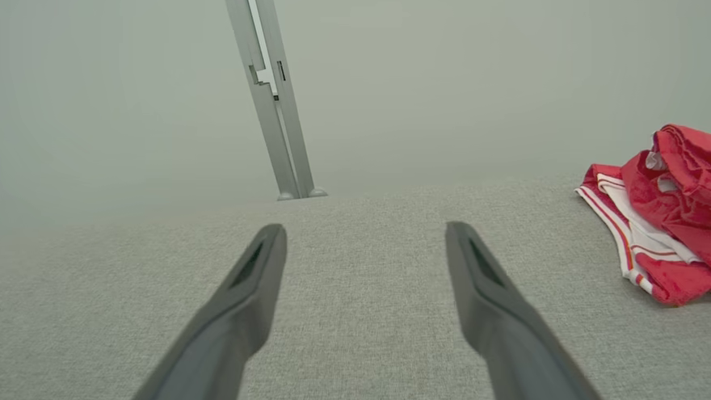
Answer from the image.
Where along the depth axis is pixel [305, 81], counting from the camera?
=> about 740 millimeters
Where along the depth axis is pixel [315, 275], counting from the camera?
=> about 342 millimeters
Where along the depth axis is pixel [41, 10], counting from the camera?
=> about 707 millimeters
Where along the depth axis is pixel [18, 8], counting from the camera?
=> about 706 millimeters
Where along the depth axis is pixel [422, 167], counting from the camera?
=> about 801 millimeters
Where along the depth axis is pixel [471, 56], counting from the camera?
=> about 703 millimeters
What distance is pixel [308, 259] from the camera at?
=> about 365 millimeters
